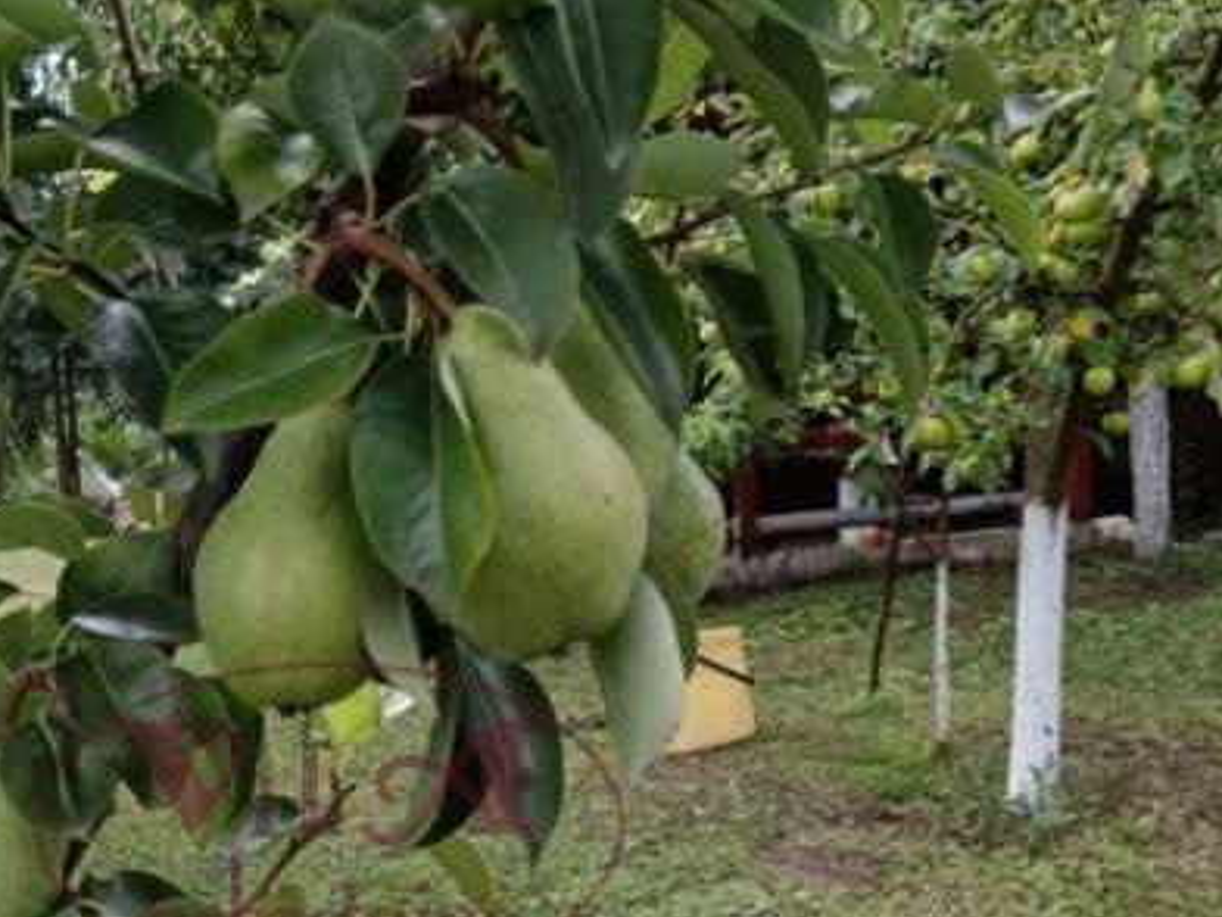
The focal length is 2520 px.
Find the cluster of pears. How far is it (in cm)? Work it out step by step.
Location: (537, 538)
Edge pixels: (201, 612), (674, 450)
Size in pixels = √((674 − 201)² + (612 − 450)²) = 500 px
Actual size ≈ 15.6 cm
Depth = focal length × actual size / size in pixels = 2520 × 15.6 / 500 = 78.6 cm
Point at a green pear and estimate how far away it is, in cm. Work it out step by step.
Location: (540, 500)
Edge pixels: (497, 310), (568, 640)
Size in pixels = √((568 − 497)² + (640 − 310)²) = 338 px
Actual size ≈ 10.2 cm
Depth = focal length × actual size / size in pixels = 2520 × 10.2 / 338 = 76.0 cm
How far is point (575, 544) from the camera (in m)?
0.759
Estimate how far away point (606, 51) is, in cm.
71.6
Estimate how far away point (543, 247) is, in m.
0.734
